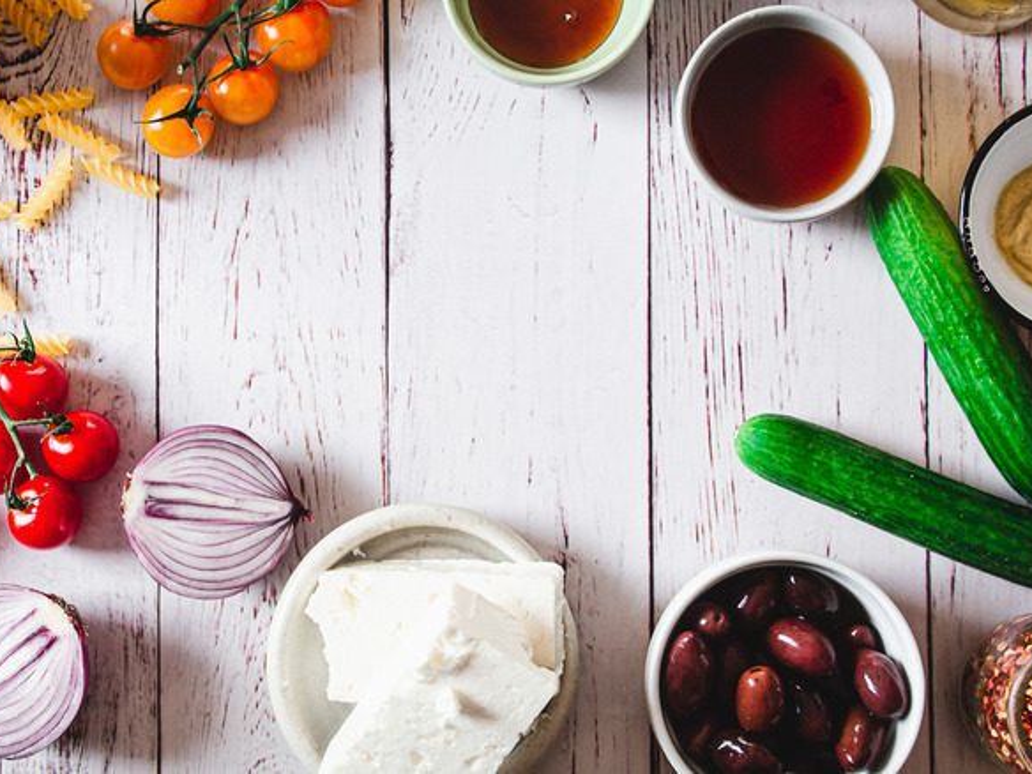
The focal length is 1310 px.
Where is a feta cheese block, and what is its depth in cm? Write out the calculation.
Pixel: (410, 594)
Edges: (317, 622), (562, 592)
Apparent size = √((562 - 317)² + (622 - 592)²) = 247 px
Real size ≈ 9.3 cm
Depth = focal length · real size / apparent size = 1310 · 9.3 / 247 = 49.3 cm
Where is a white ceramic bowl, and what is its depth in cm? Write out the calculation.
Pixel: (845, 46)
Edges: (679, 82), (893, 128)
Apparent size = √((893 - 679)² + (128 - 82)²) = 219 px
Real size ≈ 8.7 cm
Depth = focal length · real size / apparent size = 1310 · 8.7 / 219 = 52.0 cm
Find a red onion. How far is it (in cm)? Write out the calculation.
Pixel: (209, 511)
Edges: (138, 463), (280, 561)
Apparent size = √((280 - 138)² + (561 - 463)²) = 173 px
Real size ≈ 6.9 cm
Depth = focal length · real size / apparent size = 1310 · 6.9 / 173 = 52.2 cm
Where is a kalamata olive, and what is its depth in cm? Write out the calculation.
Pixel: (688, 674)
Edges: (684, 716), (693, 631)
Apparent size = √((693 - 684)² + (716 - 631)²) = 85 px
Real size ≈ 3.2 cm
Depth = focal length · real size / apparent size = 1310 · 3.2 / 85 = 49.3 cm
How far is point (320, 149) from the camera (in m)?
0.56
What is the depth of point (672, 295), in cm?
55.1
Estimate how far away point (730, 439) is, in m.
0.55
